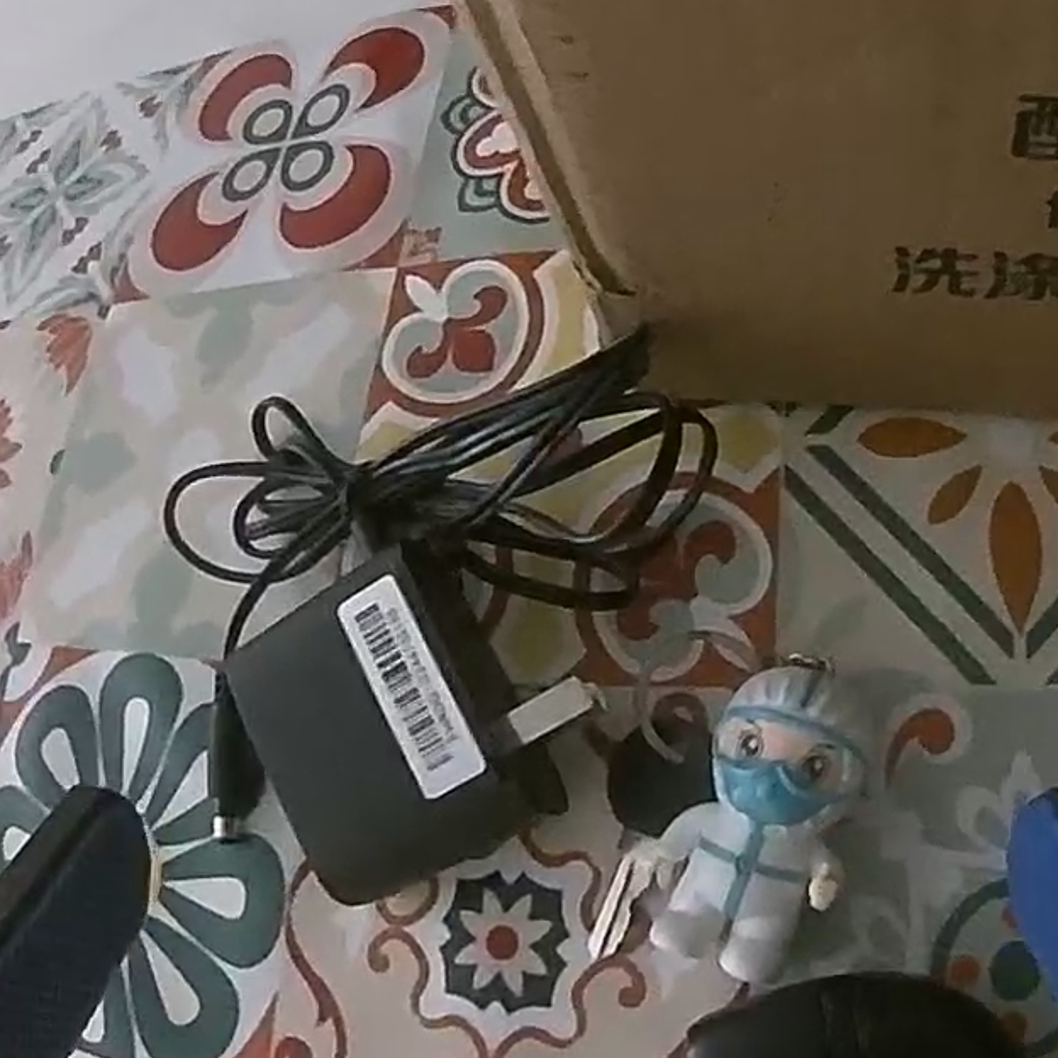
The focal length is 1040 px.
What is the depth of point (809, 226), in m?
0.144
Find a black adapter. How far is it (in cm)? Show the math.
Pixel: (387, 736)
Edges: (308, 598), (468, 858)
Apparent span = √((468 − 308)² + (858 − 598)²) = 305 px
True span ≈ 5.3 cm
Distance from the camera = focal length × true span ÷ apparent span = 1040 × 5.3 ÷ 305 = 18.1 cm
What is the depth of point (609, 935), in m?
0.174
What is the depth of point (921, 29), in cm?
10.3
